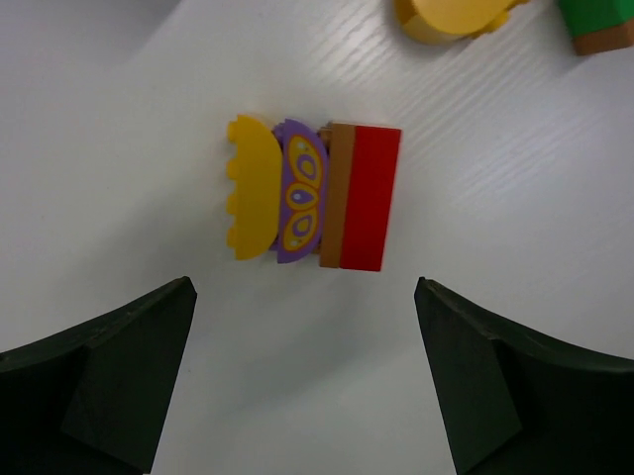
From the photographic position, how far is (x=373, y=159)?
161 mm

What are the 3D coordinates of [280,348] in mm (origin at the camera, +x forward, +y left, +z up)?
(227, 23, -65)

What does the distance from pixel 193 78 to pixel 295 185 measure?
7.3 centimetres

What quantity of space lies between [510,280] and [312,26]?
0.541 feet

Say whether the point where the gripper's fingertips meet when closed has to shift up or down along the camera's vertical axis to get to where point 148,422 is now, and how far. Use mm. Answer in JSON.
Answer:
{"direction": "down", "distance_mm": 35}

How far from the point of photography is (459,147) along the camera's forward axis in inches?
7.44

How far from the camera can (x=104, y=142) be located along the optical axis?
0.19 m

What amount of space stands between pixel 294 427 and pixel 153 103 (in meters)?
0.20

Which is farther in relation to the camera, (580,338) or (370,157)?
(580,338)

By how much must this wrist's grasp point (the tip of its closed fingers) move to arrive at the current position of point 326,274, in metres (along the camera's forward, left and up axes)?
(0.062, -0.010, -0.001)

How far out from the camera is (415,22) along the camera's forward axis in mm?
153

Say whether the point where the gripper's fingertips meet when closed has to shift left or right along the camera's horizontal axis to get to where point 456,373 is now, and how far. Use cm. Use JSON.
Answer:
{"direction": "right", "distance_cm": 4.4}

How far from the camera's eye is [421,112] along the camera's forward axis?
0.602ft

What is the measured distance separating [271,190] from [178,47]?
0.08 meters

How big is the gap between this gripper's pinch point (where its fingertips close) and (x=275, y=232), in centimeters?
3.0

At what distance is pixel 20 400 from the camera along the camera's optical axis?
0.212ft

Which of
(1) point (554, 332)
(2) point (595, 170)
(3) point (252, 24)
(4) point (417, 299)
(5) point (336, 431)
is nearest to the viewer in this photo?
(4) point (417, 299)

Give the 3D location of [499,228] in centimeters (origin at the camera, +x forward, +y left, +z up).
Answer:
(20.2, -9.4, 0.5)

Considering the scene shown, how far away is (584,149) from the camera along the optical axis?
0.19m

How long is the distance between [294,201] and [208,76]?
2.90 inches

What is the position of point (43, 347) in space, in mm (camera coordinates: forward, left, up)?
(83, 60, -24)

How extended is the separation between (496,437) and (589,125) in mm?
169

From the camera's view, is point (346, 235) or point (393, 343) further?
point (393, 343)

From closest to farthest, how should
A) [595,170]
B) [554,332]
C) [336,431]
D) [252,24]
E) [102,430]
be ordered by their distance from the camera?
[102,430]
[252,24]
[595,170]
[554,332]
[336,431]

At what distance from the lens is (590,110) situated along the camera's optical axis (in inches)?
7.21

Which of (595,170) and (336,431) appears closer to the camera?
(595,170)

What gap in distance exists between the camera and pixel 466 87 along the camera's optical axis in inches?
7.08
